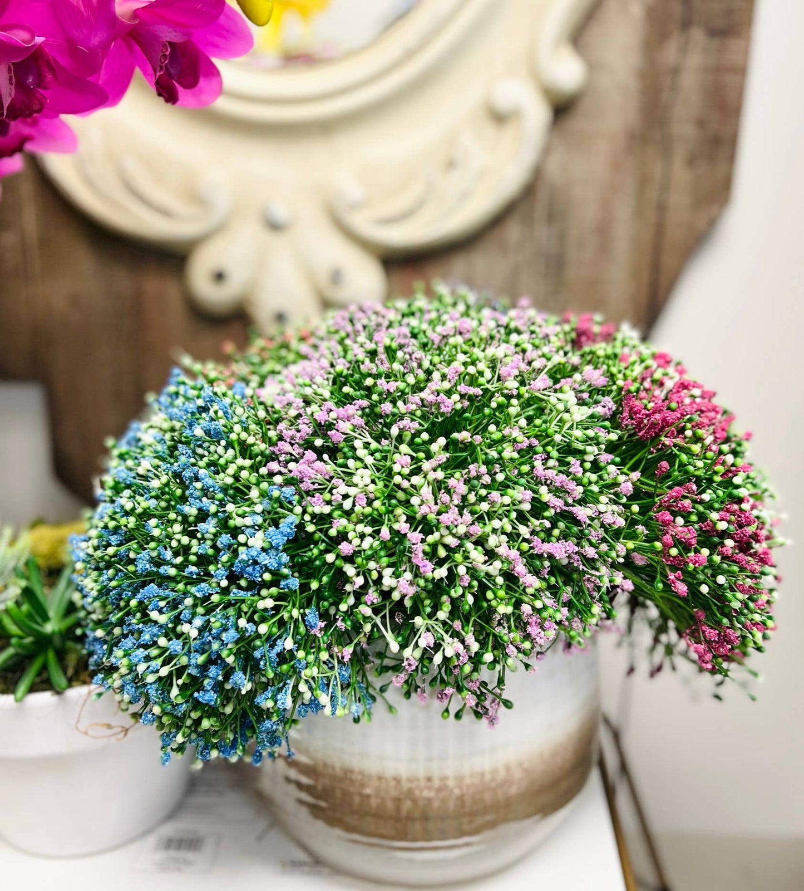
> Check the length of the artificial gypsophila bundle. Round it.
I'd guess 32 cm.
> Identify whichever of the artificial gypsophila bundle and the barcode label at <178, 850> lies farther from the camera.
The barcode label is further away.
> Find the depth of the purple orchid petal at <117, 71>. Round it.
The depth is 45 cm.
